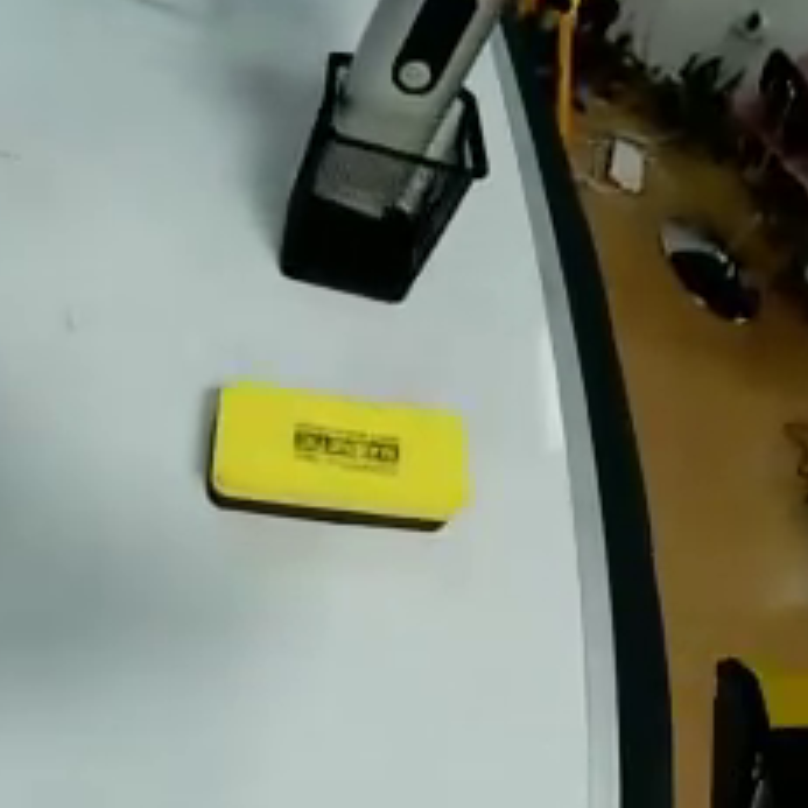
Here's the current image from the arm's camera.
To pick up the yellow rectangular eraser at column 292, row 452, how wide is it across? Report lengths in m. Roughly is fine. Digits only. 0.05
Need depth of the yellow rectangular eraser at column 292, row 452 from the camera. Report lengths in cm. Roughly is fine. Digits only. 30
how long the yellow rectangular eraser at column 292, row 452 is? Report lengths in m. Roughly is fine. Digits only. 0.11
